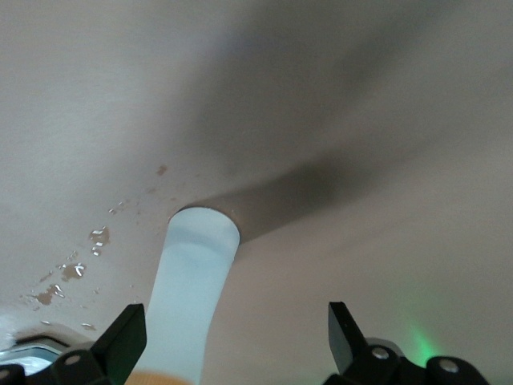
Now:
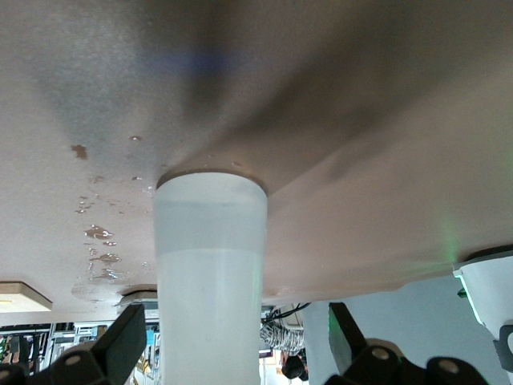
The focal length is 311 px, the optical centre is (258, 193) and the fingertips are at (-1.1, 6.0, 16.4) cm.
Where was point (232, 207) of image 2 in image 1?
[217, 247]
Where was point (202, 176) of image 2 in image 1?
[212, 212]
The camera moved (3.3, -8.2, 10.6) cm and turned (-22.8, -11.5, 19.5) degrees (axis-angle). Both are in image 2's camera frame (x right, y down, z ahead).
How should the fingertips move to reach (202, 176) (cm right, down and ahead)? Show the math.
Same point in image 1: (212, 212)
Lens distortion: small
Corrected for the turn = (212, 212) rotated by (22.8, 11.5, -19.5) degrees = (261, 91)
Parallax in y = 91 - 176 = -85 px
Pixels from centre = 91 - 193 = -102 px
Depth = (focal length × move down - pixels from centre × move ahead) / parallax = (311 × (-8.2) - (-102) × 10.6) / (-85) = (-2550.2 - (-1081.2)) / (-85) = -1469 / (-85) = 17.3 cm
Right of the camera = (x - centre x) × depth / focal length = (202 - 258) × 17.3 / 311 = -3.1 cm
Down from the camera = (y - centre y) × depth / focal length = (176 - 193) × 17.3 / 311 = -0.9 cm
Offset = (right, down, depth) - fingertips = (-3.1, -0.9, 17.3) - (-1.1, 6.0, 16.4) = (-2.0, -6.9, 0.9) cm
Between the fingers? no
